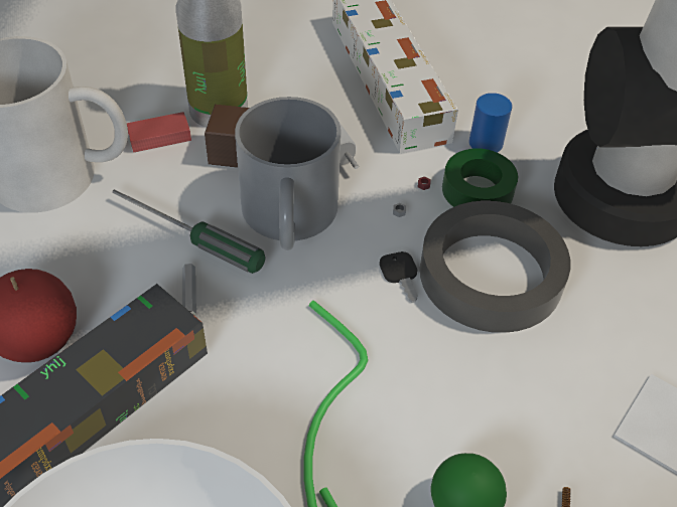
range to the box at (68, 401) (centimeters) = 50.1
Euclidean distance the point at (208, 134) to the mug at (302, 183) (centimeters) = 11.3
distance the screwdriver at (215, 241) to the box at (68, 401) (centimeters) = 16.4
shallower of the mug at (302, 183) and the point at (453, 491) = point at (453, 491)
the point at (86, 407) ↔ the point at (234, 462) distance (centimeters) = 10.7
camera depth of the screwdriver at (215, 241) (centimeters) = 61.2
